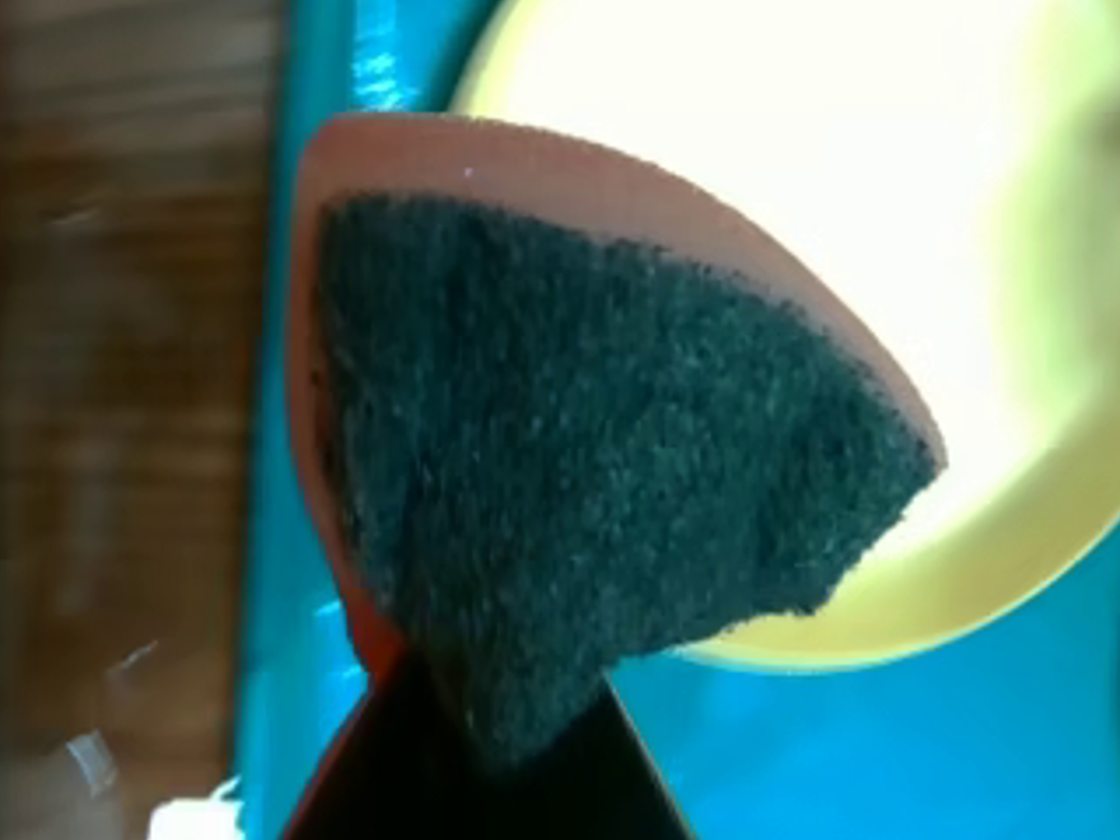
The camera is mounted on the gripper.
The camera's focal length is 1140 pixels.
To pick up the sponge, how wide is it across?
Approx. 1.4 in
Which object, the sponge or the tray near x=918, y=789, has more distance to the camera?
The tray
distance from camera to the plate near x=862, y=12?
Approx. 9.7 in
